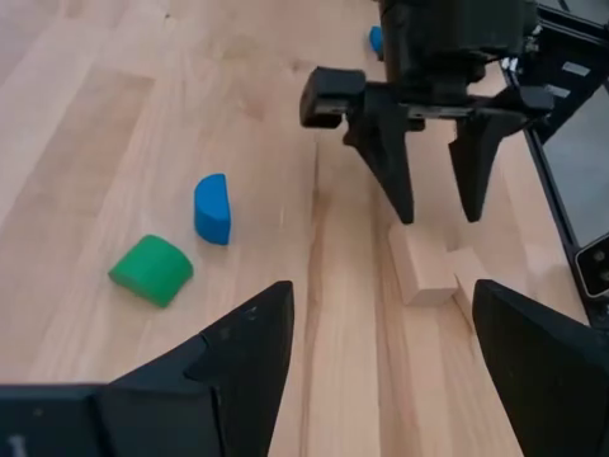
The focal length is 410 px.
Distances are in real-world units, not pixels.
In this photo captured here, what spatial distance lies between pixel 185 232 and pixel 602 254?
1.037 feet

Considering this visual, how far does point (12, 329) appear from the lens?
227mm

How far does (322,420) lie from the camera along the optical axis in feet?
0.753

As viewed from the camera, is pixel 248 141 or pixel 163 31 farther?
pixel 163 31

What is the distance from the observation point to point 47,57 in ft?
1.119

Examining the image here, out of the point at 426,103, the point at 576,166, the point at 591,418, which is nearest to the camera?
the point at 591,418

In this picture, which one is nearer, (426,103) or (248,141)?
(426,103)

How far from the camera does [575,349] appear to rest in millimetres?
63

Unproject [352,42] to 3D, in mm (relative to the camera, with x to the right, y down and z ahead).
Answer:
(53, -206, 453)

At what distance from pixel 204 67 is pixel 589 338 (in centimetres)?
37.5

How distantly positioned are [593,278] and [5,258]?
1.329 ft

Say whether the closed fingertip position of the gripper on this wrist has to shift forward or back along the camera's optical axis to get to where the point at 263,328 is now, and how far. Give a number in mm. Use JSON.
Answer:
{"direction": "back", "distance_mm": 29}

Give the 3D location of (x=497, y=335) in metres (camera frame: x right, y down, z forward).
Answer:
(0.043, 0.024, 0.087)

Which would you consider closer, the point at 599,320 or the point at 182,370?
the point at 182,370

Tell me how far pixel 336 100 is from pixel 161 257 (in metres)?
0.141

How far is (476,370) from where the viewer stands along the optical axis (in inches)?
10.39

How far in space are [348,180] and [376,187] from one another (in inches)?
0.95

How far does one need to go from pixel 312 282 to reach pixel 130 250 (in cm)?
11.6

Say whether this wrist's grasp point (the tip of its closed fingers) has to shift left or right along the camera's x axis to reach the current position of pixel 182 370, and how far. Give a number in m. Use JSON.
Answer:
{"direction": "left", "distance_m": 0.039}

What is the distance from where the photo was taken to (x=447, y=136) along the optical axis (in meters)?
0.398

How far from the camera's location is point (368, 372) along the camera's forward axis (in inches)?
9.84

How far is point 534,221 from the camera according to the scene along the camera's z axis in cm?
35.7

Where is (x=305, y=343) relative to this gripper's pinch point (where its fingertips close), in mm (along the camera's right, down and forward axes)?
(-20, 50, 145)

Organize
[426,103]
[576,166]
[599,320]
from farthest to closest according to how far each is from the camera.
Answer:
[576,166] → [599,320] → [426,103]

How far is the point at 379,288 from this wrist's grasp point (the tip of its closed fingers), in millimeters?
182

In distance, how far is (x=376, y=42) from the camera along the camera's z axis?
449 mm

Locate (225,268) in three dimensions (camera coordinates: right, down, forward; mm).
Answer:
(-50, 26, 270)
